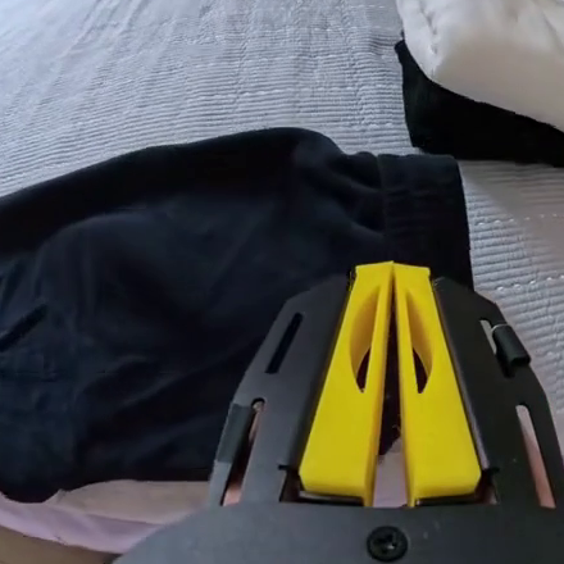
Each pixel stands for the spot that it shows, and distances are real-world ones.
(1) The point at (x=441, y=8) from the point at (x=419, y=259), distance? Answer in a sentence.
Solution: The direct distance between the point at (x=441, y=8) and the point at (x=419, y=259) works out to 22.5 cm.
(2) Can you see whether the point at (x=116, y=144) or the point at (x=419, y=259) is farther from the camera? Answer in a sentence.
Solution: Between the point at (x=116, y=144) and the point at (x=419, y=259), the one lying at greater depth is the point at (x=116, y=144).
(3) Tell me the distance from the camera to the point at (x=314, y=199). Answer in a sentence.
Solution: In this image, the depth of the point at (x=314, y=199) is roughly 26.5 cm.
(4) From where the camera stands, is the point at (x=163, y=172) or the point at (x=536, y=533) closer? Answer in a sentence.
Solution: Comparing the point at (x=163, y=172) with the point at (x=536, y=533), the nearer to the camera is the point at (x=536, y=533).
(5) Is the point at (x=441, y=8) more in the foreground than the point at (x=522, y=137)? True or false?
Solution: True.
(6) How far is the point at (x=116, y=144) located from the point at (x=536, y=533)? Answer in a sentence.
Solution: A straight line from the point at (x=116, y=144) to the point at (x=536, y=533) would be 51.1 cm long.
